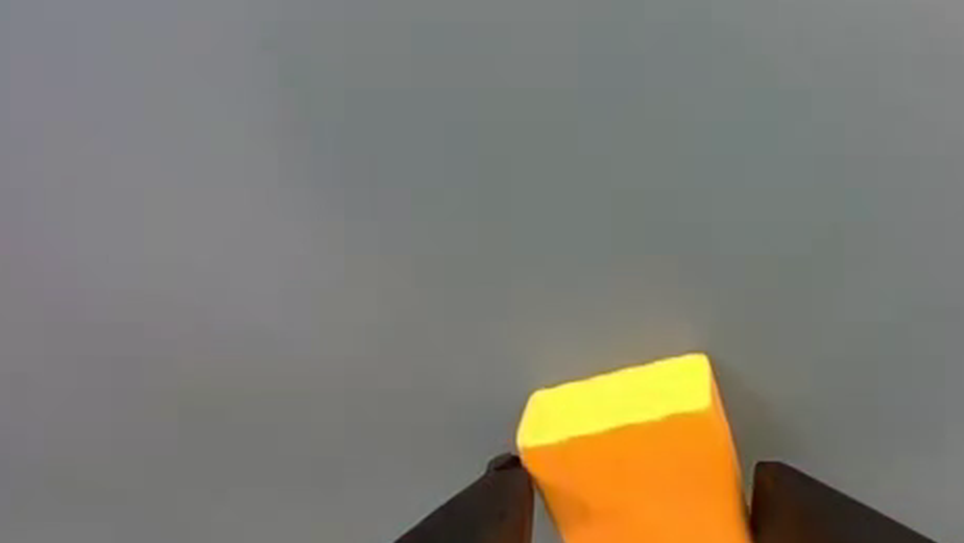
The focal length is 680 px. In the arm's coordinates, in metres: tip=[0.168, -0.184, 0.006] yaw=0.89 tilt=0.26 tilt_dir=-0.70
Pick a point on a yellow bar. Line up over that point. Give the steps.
Yellow bar: pixel (627, 447)
Going straight down, the gripper lands at: (646, 487)
Offset right in the image ≈ -0.004 m
Offset up in the image ≈ 0.015 m
Image right, in the arm's axes = (cos(yaw), sin(yaw)) = (cos(0.89), sin(0.89)) = (0.629, 0.777)
Image up, in the arm's axes = (-sin(yaw), cos(yaw)) = (-0.777, 0.629)
Move = offset right · image right + offset up · image up = -0.004 · (0.629, 0.777) + 0.015 · (-0.777, 0.629) = (-0.014, 0.006) m
Target = tip + move = (0.168, -0.184) + (-0.014, 0.006) = (0.154, -0.178) m
Distance to move = √((-0.014)² + 0.006²) = 0.015 m
Lined up already (within 0.02 m)? 0.015 < 0.02, so yes
